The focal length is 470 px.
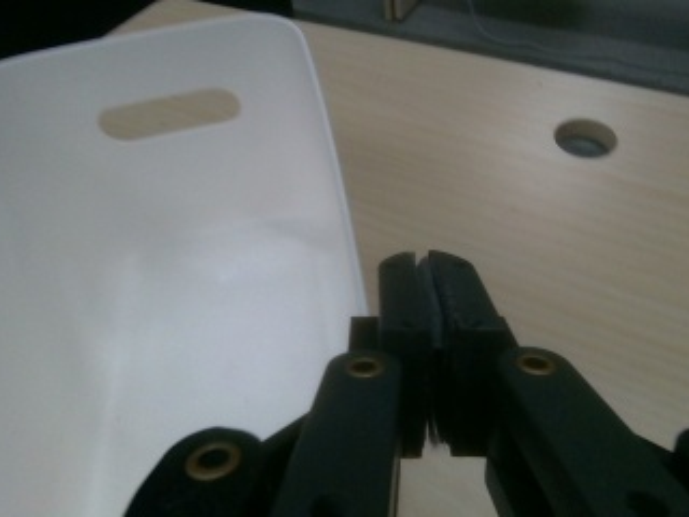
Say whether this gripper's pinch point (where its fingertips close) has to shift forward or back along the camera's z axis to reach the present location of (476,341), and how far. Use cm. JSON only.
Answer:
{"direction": "back", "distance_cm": 3.5}

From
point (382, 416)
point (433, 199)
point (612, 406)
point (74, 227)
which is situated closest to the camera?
point (382, 416)

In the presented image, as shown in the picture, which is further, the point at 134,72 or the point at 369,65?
the point at 369,65

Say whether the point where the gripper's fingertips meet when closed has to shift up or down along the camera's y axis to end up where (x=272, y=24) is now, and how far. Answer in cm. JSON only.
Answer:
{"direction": "up", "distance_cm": 13.7}

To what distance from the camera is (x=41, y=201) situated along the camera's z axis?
10.79 inches

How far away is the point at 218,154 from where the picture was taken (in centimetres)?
31.1

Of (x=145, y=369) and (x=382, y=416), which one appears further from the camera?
(x=145, y=369)

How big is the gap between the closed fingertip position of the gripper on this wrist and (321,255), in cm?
21.7

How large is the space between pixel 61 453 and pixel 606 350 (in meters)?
0.311

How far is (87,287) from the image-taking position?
30.1 centimetres

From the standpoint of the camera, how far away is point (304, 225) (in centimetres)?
33.8

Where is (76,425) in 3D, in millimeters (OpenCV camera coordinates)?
(-150, 94, 272)

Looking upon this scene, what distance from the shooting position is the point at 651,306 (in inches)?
10.90

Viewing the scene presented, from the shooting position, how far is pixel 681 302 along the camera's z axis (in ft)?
0.903

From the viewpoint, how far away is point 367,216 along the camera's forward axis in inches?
13.78

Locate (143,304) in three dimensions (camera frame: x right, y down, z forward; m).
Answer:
(-0.133, 0.031, 0.320)

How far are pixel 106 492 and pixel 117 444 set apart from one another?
0.025 m

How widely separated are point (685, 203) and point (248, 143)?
308mm

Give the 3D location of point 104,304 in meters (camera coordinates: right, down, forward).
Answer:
(-0.153, 0.030, 0.310)

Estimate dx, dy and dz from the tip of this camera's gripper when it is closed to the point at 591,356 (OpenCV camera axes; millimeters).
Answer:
(129, 49, 154)

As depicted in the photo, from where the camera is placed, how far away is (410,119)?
40.5 centimetres

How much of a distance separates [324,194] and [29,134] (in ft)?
0.561

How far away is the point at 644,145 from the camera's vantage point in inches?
13.85

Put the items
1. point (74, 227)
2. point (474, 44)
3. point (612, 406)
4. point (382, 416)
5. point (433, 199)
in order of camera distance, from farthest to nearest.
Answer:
point (474, 44)
point (433, 199)
point (74, 227)
point (612, 406)
point (382, 416)

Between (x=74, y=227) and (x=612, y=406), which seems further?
(x=74, y=227)

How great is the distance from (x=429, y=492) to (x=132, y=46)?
0.922ft

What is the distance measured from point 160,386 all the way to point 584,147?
367 mm
